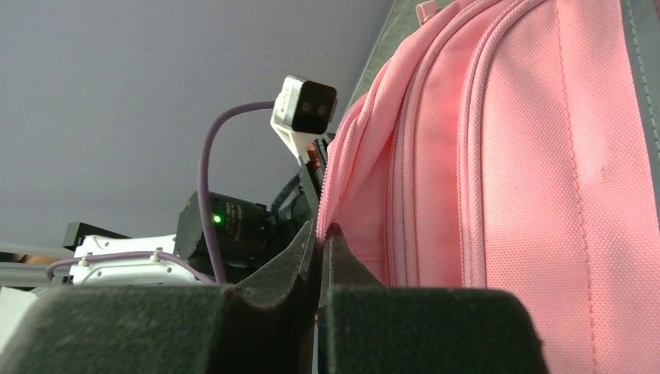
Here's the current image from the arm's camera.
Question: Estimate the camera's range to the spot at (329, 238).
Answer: Around 11.7 centimeters.

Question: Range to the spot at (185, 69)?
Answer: Close to 59.4 centimeters.

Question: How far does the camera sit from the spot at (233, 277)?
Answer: 29.0 centimeters, roughly.

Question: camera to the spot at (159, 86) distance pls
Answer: 58.8 centimeters from the camera.

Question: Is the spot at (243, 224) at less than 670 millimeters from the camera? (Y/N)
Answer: Y

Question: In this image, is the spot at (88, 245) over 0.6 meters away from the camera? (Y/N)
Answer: N

